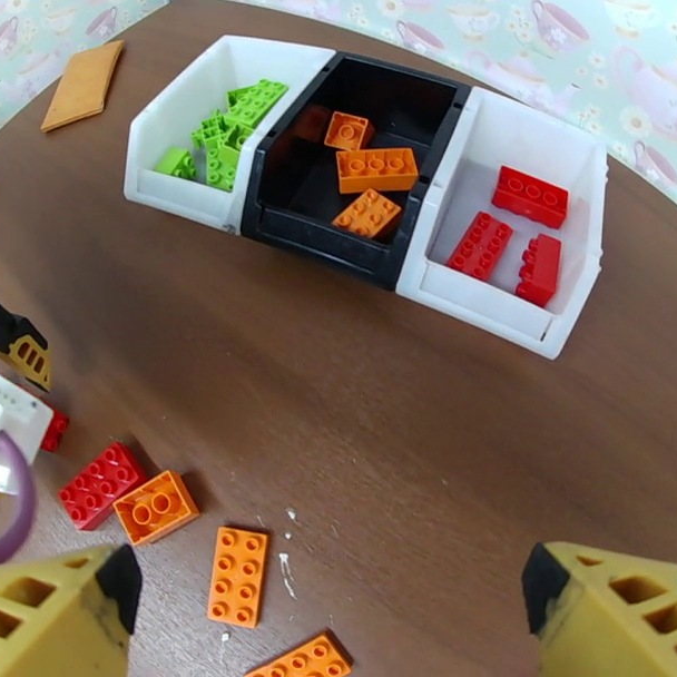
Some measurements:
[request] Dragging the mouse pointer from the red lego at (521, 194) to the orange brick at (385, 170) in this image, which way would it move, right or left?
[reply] left
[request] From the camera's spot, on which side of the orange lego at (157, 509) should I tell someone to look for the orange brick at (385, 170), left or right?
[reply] right
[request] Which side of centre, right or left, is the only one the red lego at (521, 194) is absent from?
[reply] left
